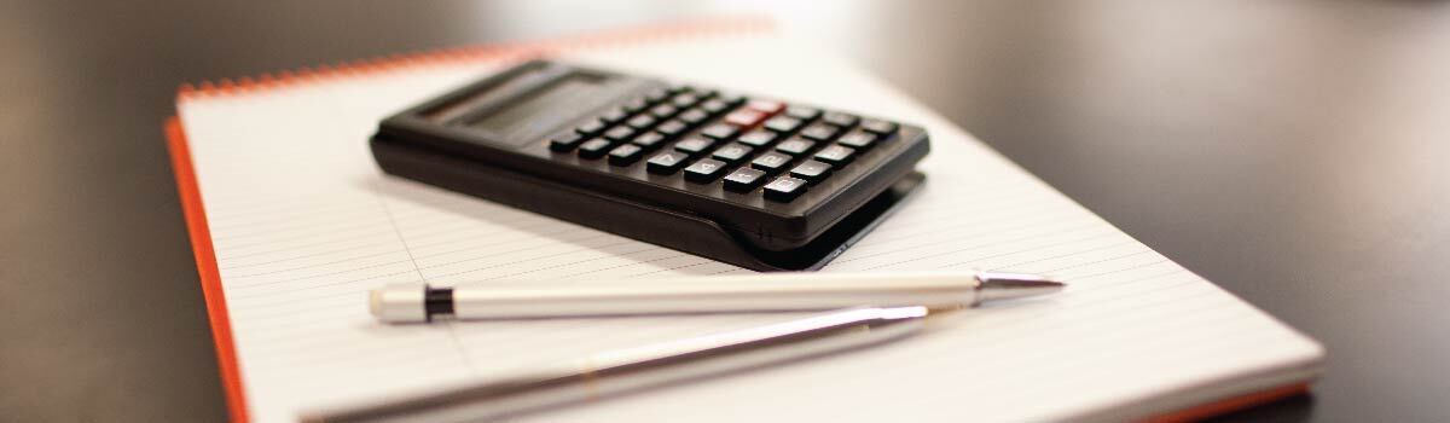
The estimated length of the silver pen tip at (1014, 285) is 1.7 cm.
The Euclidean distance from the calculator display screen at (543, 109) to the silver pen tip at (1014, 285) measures 14.1 cm.
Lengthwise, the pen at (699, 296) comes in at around 13.6 cm.
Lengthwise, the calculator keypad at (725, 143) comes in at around 7.7 cm.
